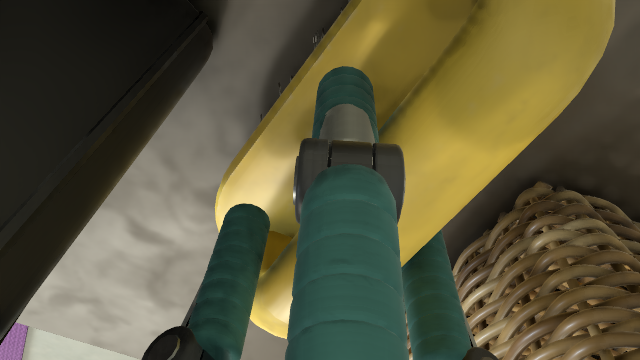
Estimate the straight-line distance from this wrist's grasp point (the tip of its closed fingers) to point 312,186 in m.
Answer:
0.062

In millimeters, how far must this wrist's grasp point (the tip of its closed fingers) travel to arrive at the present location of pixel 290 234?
50

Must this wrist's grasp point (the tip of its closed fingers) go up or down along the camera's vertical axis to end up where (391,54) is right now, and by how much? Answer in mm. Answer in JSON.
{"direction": "up", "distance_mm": 43}

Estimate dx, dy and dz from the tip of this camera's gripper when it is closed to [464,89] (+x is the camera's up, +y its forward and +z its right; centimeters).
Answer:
(2.5, -3.9, 2.3)

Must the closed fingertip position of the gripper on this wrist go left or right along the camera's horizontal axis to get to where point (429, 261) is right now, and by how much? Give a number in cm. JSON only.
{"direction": "right", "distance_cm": 2.5}

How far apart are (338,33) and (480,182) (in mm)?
59

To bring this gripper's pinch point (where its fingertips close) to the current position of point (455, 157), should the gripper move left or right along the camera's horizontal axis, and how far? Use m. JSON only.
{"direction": "right", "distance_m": 0.023}

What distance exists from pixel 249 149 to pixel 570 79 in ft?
0.319

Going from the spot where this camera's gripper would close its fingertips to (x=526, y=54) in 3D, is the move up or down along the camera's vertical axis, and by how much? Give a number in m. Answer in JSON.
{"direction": "up", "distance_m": 0.031}

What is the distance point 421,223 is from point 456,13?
0.058m

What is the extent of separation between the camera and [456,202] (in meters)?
0.106

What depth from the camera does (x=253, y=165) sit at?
0.524 ft

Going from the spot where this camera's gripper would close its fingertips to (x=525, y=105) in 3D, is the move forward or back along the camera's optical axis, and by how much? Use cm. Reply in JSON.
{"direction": "back", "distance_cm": 4.0}

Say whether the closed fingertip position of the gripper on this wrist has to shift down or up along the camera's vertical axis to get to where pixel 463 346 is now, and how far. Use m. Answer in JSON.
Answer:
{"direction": "down", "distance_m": 0.029}

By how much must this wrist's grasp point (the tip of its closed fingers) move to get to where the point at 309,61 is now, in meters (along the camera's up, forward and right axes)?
(0.043, 0.011, -0.007)

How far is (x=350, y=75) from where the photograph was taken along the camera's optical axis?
113mm

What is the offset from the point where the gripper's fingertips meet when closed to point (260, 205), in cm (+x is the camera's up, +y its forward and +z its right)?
(0.0, 3.9, -2.5)

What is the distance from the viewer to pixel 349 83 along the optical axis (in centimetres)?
11.0

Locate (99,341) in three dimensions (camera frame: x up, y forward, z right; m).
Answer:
(-0.092, 0.279, -0.126)

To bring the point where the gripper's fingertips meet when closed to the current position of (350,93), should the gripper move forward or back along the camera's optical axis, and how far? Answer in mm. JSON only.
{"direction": "back", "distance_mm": 26}
